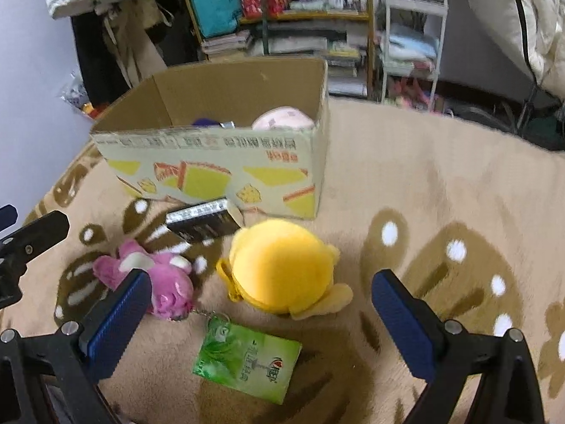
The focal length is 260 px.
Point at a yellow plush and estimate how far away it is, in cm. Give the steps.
Position in the image: (280, 267)
Opposite edges: (274, 313), (302, 227)
Span in pixels = √((302 - 274)² + (313 - 227)²) = 90 px
Actual span ≈ 7.2 cm
Depth = focal length · actual span / span in pixels = 260 · 7.2 / 90 = 20.8 cm
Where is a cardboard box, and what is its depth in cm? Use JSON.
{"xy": [271, 172], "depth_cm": 21.9}
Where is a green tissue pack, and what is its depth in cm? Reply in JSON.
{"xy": [245, 359], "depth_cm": 16.8}
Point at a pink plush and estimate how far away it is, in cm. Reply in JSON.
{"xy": [169, 269], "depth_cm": 21.1}
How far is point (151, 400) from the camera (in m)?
0.174
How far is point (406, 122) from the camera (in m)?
0.337
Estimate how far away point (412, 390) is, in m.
0.145
